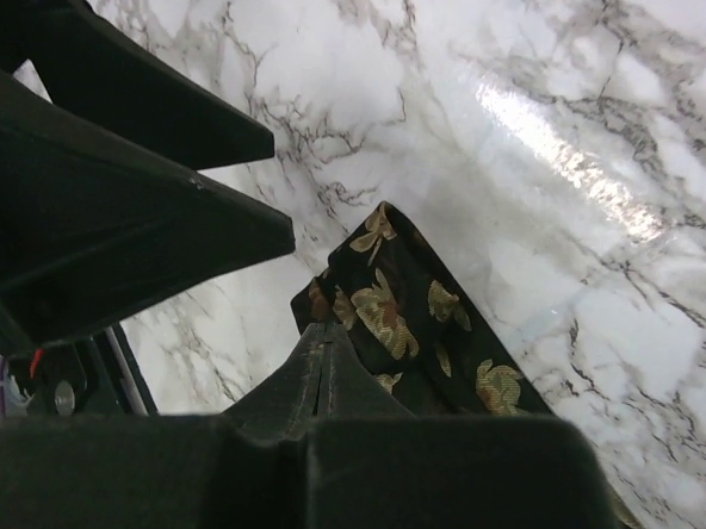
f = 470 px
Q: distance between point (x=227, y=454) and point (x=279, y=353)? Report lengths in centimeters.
Roughly 22.5 centimeters.
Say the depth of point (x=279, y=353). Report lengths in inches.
Looks like 10.2 inches.
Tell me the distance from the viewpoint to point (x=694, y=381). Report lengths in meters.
0.158 meters, roughly.
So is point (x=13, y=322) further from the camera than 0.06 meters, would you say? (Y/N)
Y
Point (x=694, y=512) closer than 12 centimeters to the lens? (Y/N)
N
